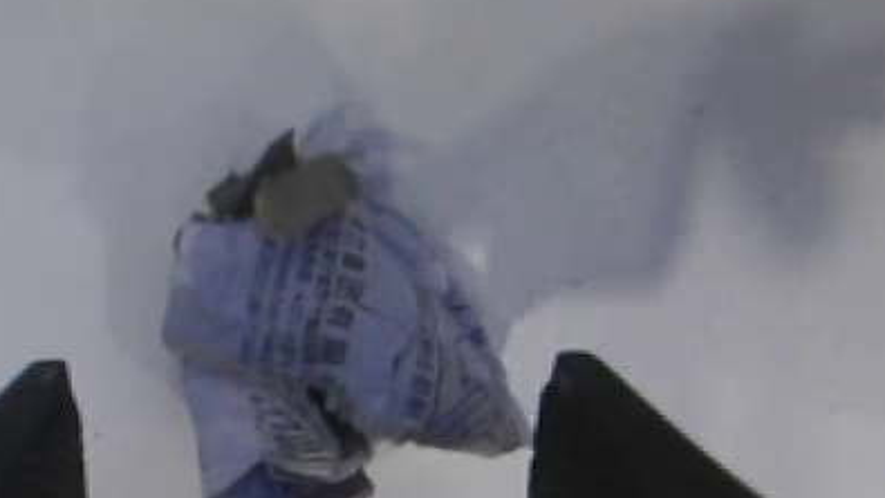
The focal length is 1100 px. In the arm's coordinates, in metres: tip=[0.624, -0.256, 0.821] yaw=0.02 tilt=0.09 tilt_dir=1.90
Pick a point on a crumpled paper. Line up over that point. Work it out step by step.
Crumpled paper: at (334, 337)
Going straight down, the gripper lands at: (302, 384)
Error right in the image ≈ 0.004 m
Error up in the image ≈ 0.005 m
Image right, in the arm's axes = (cos(yaw), sin(yaw)) = (cos(0.02), sin(0.02)) = (1.000, 0.020)
Image up, in the arm's axes = (-sin(yaw), cos(yaw)) = (-0.020, 1.000)
Move = error right × image right + error up × image up = 0.004 × (1.000, 0.020) + 0.005 × (-0.020, 1.000) = (0.004, 0.005) m
New position = tip + move = (0.624, -0.256) + (0.004, 0.005) = (0.628, -0.251) m
Distance to move = √(0.004² + 0.005²) = 0.006 m
Lined up already (within 0.02 m)? 0.006 < 0.02, so yes
